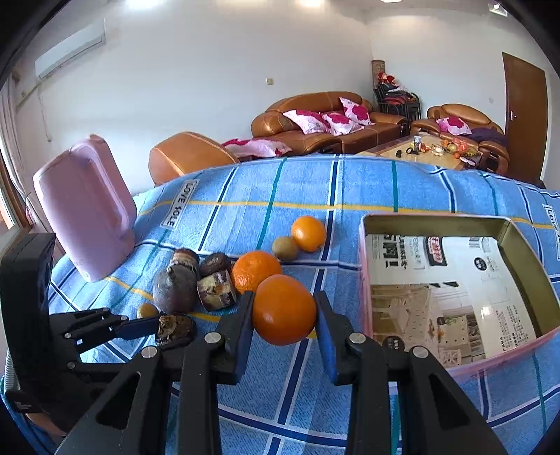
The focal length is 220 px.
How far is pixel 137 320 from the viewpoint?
150mm

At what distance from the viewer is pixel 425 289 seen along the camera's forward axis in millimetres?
164

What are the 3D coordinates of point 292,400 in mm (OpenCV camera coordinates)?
(7, 109, 118)

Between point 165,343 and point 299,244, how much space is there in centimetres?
16.2

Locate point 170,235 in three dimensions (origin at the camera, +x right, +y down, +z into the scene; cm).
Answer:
(-16.6, -0.9, 28.9)

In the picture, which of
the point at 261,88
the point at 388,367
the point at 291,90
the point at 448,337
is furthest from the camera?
the point at 291,90

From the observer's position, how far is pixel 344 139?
6.156 feet

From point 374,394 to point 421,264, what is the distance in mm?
179

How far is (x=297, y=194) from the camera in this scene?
0.27 meters

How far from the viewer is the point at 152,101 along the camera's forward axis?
57.08 inches

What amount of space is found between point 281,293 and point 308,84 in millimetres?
3111

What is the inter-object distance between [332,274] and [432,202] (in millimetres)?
153

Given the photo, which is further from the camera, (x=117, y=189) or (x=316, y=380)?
(x=117, y=189)

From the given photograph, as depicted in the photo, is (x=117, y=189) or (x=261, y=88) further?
(x=261, y=88)

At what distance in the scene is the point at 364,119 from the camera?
2329 millimetres

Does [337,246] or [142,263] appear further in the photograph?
[142,263]

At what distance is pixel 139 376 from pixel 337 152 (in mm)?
2077

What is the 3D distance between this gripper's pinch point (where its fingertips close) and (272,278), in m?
0.02

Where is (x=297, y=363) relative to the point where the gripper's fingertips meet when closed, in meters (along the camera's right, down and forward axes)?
(0.010, 0.054, 0.011)

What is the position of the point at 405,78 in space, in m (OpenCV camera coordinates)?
(2.175, -2.862, 2.502)

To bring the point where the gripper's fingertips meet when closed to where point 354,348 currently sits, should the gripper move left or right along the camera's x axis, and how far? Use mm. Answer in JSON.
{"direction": "right", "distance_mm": 26}

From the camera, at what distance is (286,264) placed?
22.4cm

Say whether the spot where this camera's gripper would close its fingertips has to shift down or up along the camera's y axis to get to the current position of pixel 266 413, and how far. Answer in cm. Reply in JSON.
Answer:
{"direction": "down", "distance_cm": 8.3}

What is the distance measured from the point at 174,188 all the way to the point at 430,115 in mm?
3761

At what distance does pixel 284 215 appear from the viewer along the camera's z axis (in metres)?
0.26

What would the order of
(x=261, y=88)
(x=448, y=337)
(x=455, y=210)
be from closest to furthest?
(x=448, y=337) → (x=455, y=210) → (x=261, y=88)

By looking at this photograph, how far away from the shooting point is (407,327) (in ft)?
0.47
